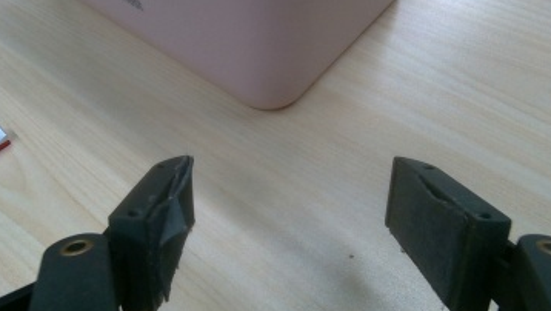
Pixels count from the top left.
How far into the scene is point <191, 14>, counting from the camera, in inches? 5.6
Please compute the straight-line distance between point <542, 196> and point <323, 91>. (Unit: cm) 10.7
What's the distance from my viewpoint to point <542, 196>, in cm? 14.9
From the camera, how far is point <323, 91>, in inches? 6.9
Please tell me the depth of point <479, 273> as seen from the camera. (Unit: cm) 7.0
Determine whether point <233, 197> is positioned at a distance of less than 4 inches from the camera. Nope
